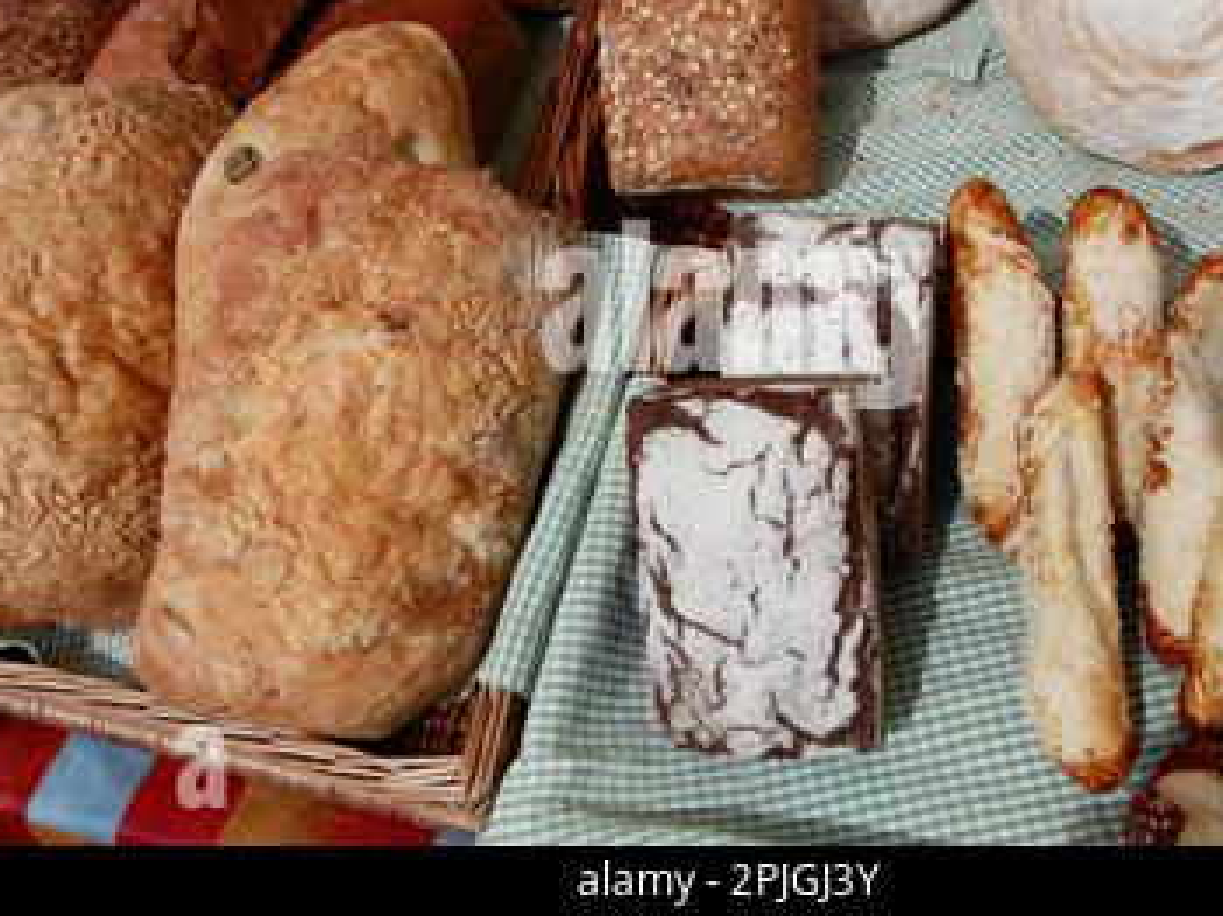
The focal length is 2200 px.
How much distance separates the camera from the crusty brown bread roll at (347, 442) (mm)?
Maybe 1072 mm.
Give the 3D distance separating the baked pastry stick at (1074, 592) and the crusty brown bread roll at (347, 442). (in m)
It comes to 0.357 m.
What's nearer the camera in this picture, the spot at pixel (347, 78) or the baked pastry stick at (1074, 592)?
Going with the baked pastry stick at (1074, 592).
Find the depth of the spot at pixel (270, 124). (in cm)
118.7 cm or so.
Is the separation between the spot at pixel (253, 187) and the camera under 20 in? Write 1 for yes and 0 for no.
0
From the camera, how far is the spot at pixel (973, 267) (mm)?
1133 mm, roughly.
